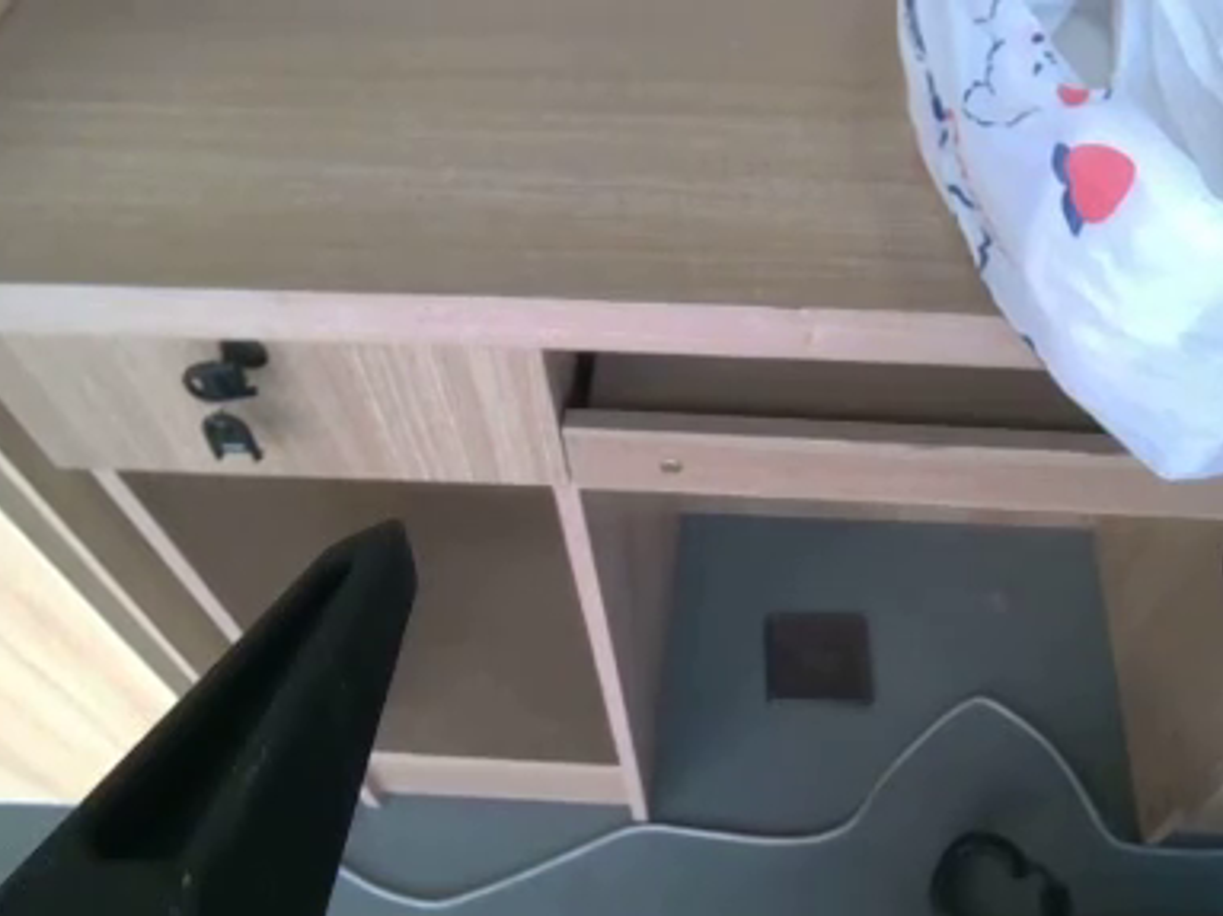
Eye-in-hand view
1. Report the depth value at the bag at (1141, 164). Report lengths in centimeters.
32 centimeters
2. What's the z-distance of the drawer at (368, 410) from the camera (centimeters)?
50 centimeters
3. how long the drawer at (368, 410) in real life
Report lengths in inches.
11 inches
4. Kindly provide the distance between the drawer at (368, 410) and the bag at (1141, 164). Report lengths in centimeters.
35 centimeters
